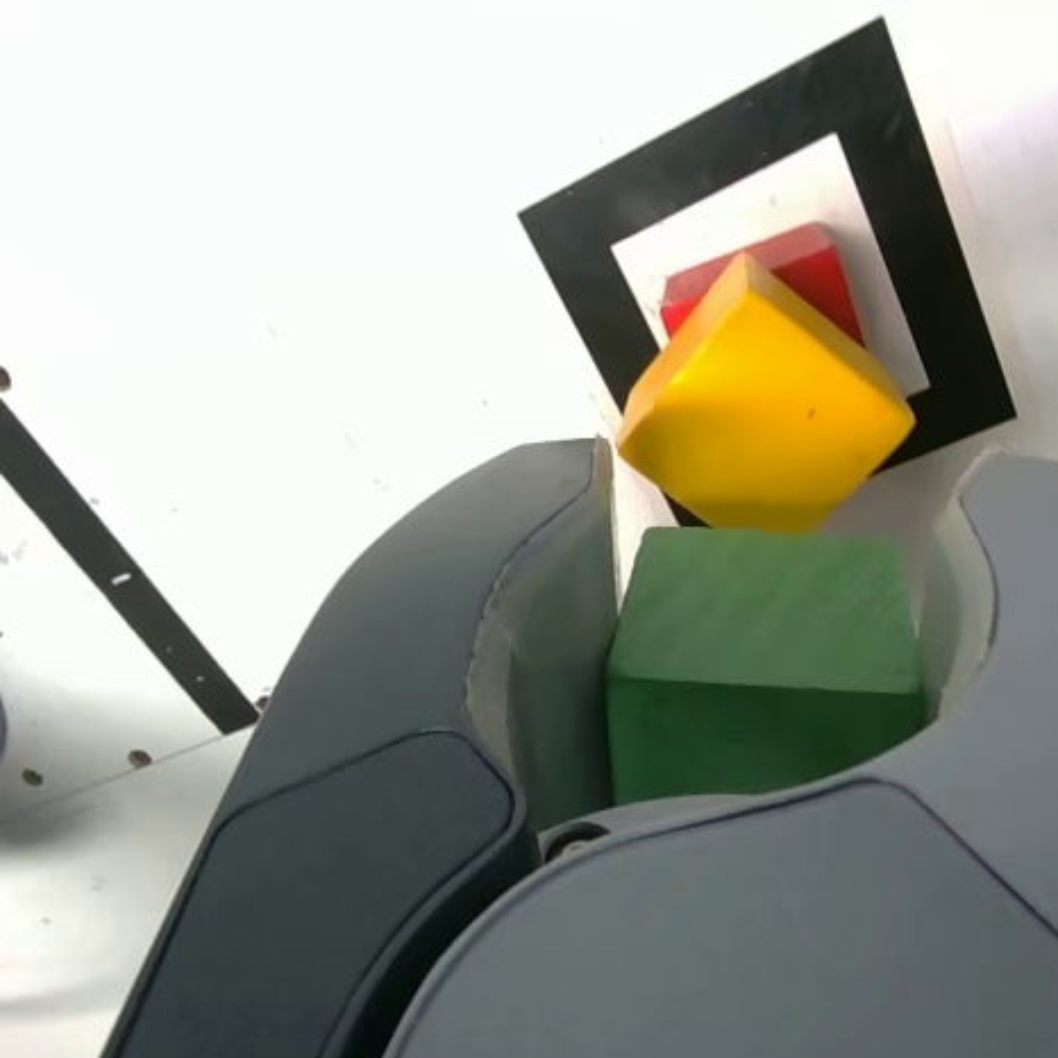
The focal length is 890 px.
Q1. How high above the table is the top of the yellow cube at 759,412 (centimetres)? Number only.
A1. 8.2

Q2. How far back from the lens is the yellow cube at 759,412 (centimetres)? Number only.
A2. 16.2

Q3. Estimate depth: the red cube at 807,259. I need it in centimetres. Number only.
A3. 18.8

